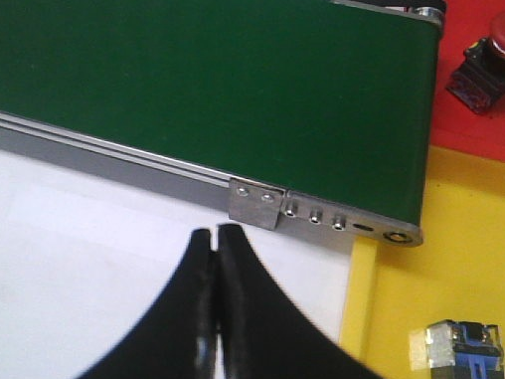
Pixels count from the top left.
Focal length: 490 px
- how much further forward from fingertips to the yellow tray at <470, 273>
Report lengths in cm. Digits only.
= 17.1
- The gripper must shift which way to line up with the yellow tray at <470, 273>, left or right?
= right
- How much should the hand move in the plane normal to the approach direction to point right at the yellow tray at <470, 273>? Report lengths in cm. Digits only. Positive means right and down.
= 16.8, 13.0
